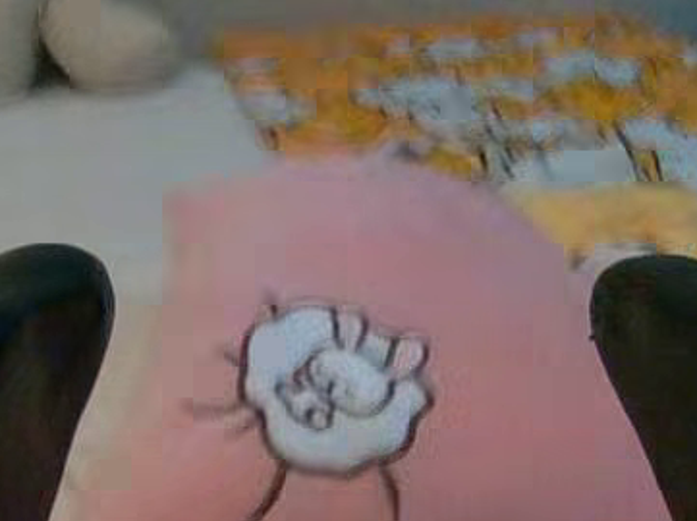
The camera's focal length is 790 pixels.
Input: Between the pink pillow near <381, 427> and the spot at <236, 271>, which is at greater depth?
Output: spot at <236, 271>
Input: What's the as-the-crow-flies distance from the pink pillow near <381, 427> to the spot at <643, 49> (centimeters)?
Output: 123.4
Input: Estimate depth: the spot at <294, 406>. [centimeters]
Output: 28.2
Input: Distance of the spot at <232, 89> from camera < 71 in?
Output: yes
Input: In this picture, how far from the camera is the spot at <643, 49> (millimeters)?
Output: 1334
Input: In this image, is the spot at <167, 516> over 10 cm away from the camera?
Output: yes
